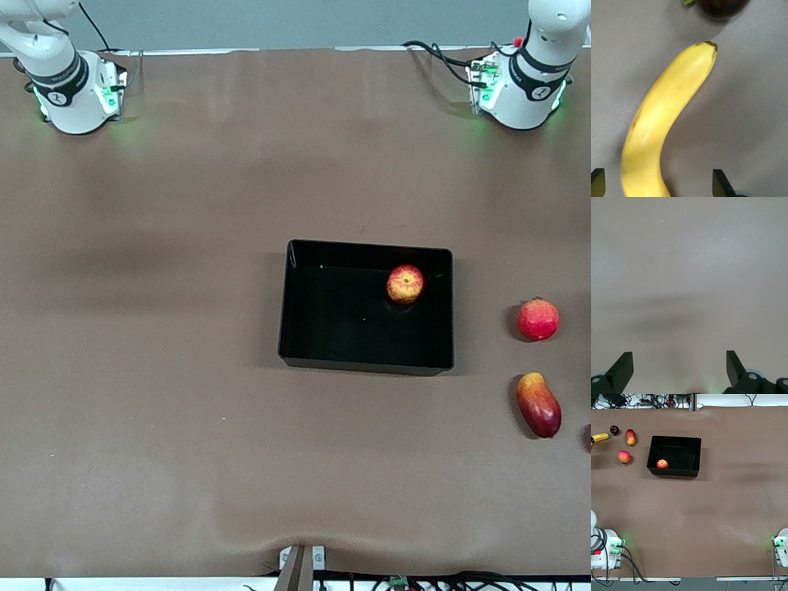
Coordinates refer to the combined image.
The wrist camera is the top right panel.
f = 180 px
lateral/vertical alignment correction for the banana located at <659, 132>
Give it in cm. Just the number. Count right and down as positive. 0.1, -4.2
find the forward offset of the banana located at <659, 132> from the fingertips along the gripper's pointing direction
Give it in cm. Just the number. 0.6
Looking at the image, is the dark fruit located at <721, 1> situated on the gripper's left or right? right
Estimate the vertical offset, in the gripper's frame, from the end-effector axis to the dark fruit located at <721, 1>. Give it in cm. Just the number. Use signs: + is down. -15.3
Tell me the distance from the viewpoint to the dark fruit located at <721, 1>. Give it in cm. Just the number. 15.1
